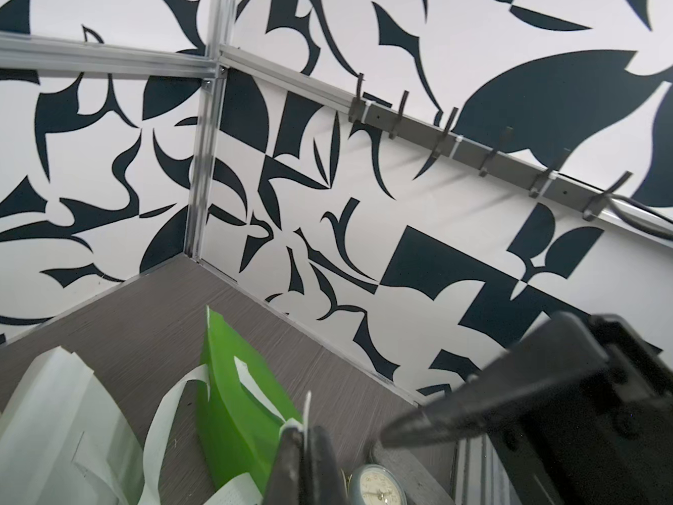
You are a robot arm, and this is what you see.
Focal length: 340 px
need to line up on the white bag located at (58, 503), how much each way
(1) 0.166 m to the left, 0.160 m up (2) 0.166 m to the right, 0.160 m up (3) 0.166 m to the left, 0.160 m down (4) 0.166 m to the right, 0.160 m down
(3)
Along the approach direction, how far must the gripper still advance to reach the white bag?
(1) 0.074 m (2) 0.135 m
(1)
